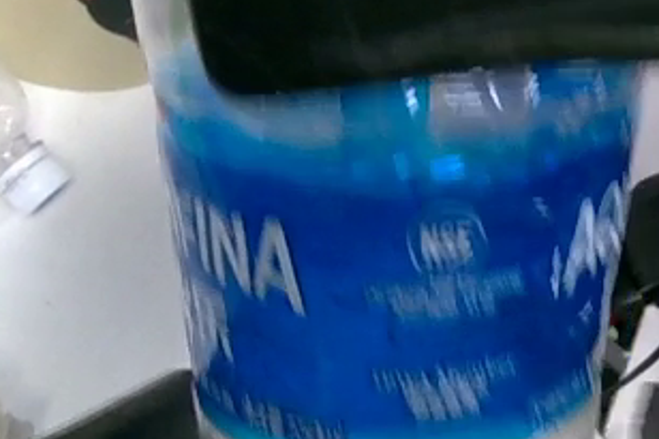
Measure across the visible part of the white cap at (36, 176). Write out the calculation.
True size ≈ 3.0 cm
Endpoints: (8, 202), (56, 159)
Size in the image = √((56 − 8)² + (202 − 159)²) = 64 px
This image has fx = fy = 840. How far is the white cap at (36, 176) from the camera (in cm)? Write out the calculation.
Distance from the camera = focal length × true size ÷ size in the image = 840 × 3.0 ÷ 64 = 39.4 cm
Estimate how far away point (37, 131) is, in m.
0.441
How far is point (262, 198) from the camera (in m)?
0.080
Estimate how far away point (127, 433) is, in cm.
11.7
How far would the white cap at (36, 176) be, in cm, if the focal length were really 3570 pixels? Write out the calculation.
Distance from the camera = focal length × true size ÷ size in the image = 3570 × 3.0 ÷ 64 = 167.3 cm
